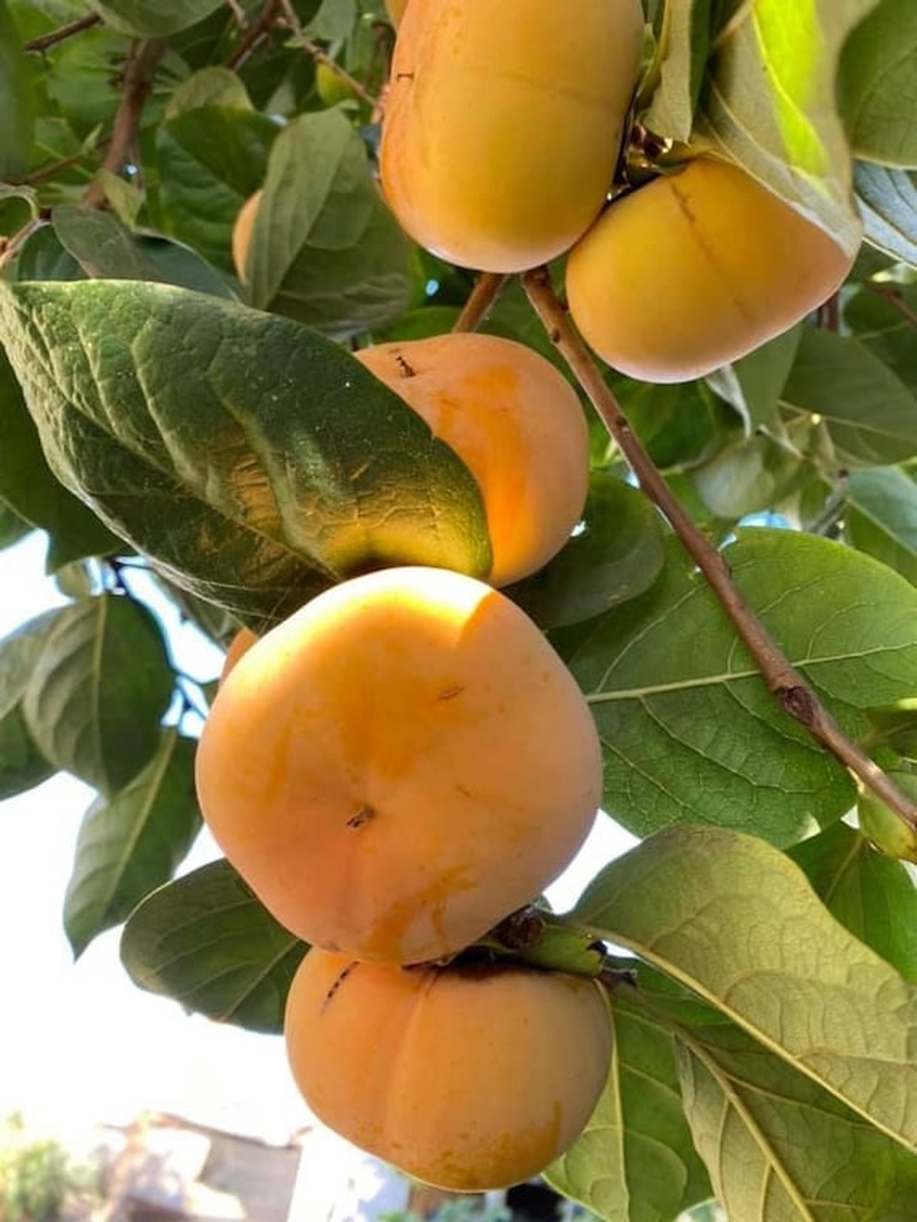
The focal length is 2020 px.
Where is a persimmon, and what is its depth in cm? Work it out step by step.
Location: (399, 766)
Edges: (229, 859), (567, 672)
Apparent size = √((567 − 229)² + (859 − 672)²) = 386 px
Real size ≈ 7.7 cm
Depth = focal length × real size / apparent size = 2020 × 7.7 / 386 = 40.3 cm
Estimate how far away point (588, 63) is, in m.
0.44
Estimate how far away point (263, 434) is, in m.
0.42
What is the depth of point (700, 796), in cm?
50.4
